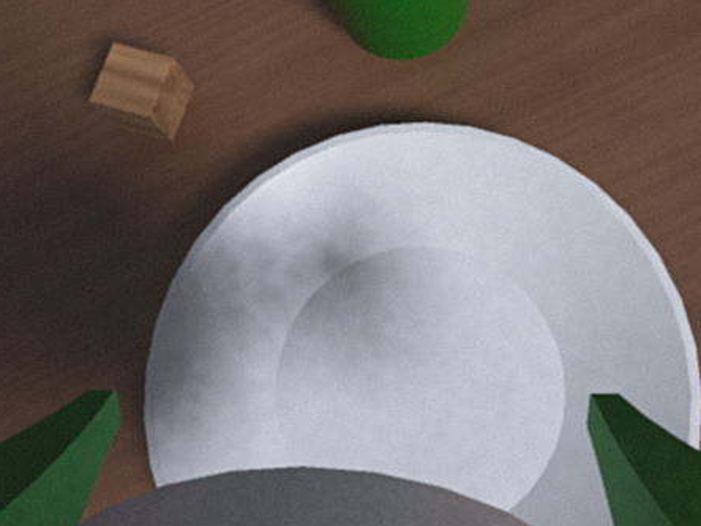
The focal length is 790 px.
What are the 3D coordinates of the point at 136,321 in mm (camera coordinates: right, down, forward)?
(-75, 20, 283)

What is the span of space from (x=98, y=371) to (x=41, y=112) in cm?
10.3

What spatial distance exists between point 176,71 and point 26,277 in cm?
9.2

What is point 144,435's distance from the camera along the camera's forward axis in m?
0.273

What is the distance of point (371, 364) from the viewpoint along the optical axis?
264 millimetres

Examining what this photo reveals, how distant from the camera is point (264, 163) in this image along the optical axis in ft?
0.948

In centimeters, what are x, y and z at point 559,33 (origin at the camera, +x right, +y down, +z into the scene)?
(7.6, -8.3, 28.4)

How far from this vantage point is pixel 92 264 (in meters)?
0.290

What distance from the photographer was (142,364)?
0.279 m

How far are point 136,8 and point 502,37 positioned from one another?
0.465 feet

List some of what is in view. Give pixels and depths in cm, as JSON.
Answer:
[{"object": "cube", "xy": [142, 92], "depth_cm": 27.6}, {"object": "plate", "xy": [422, 329], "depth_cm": 26.4}]

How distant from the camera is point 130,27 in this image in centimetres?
30.9

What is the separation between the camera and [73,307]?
0.941 ft

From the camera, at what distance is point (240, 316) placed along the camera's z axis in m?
0.265
